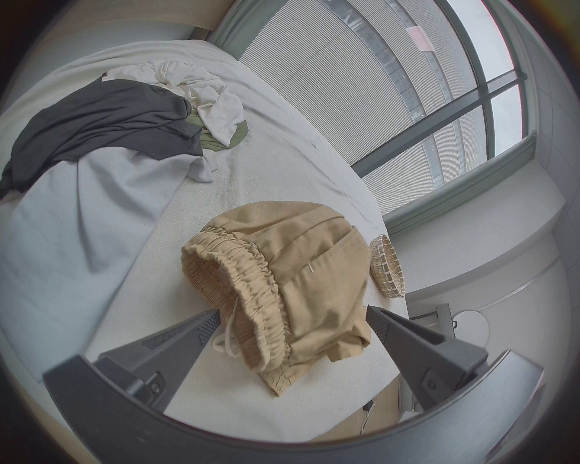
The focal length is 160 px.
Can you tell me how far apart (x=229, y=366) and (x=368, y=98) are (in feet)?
5.070

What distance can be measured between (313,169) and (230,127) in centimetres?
32.9

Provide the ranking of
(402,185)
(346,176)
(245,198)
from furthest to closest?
(402,185)
(346,176)
(245,198)

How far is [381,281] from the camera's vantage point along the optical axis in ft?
1.598

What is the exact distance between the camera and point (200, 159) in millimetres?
196

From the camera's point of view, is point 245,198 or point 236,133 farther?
point 236,133

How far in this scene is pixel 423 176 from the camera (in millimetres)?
1237

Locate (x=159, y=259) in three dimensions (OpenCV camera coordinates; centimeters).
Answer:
(-14.8, 3.0, 14.4)

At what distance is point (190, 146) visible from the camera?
0.196 metres

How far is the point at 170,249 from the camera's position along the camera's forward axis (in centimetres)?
15.8

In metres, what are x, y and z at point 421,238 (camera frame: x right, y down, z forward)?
(1.606, 0.071, 1.545)

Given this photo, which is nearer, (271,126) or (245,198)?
(245,198)

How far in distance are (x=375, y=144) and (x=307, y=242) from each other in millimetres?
1533

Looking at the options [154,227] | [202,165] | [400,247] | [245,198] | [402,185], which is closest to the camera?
[154,227]

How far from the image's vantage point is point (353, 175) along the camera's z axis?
1.138m

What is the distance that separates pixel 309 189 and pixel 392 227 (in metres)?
1.716

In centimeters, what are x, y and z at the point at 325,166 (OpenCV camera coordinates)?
(16.3, -30.0, 66.9)

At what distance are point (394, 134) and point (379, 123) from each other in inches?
7.54

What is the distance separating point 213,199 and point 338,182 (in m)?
0.611

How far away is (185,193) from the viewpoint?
0.644ft

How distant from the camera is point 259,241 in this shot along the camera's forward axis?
0.367 ft

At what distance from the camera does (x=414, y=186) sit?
134.6 centimetres

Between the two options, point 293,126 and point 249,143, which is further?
point 293,126
